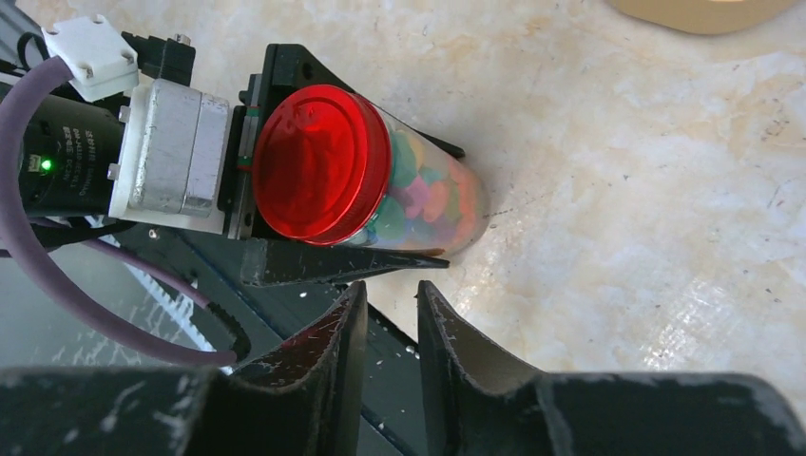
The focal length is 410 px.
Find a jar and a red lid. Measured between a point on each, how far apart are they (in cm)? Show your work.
Jar: pixel (359, 185), depth ≈ 14.6 cm
Red lid: pixel (323, 149), depth ≈ 15.5 cm
Offset in the image plane ≈ 2.1 cm
Depth offset = 15.5 − 14.6 = 0.9 cm
Distance = √(offset in the image plane² + depth offset²) = √(2.1² + 0.9²) = 2.3 cm
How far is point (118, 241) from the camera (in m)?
0.396
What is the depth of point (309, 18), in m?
0.314
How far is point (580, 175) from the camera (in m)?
0.236
